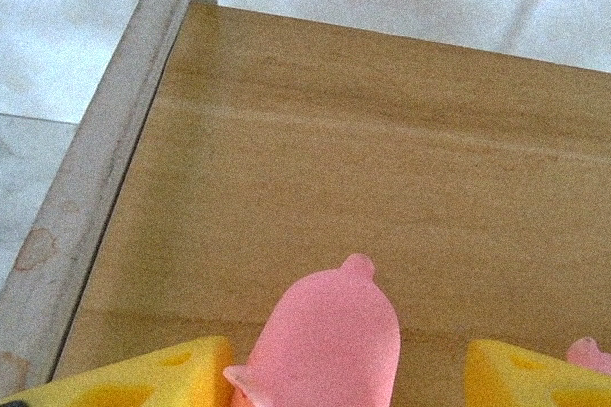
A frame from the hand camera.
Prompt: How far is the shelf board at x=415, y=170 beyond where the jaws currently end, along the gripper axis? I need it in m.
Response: 0.066

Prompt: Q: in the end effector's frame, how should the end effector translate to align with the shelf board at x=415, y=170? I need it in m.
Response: right: 0.021, up: 0.017

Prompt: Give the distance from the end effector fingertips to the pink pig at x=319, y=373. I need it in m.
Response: 0.018

